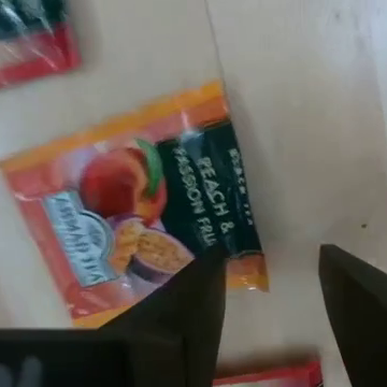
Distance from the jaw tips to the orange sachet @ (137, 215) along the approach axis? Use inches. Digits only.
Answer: 0.4
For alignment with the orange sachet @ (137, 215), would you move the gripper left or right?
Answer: left
